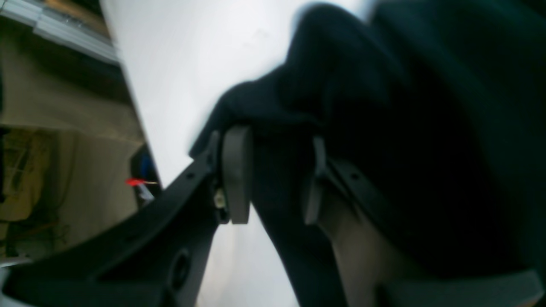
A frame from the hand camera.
Could you estimate how far the surface at <269, 293> is from the camera (m)? Digits only.
0.181
Locate the smooth white bench and estimate the distance from the camera (m).
<179, 63>, 0.281 m
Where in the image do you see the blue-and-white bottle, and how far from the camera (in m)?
Not in the image
How far is the surface at <255, 47> to the surface at <212, 263> (m)? Digits only.
0.206
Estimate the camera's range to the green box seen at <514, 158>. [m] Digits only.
No green box in this image
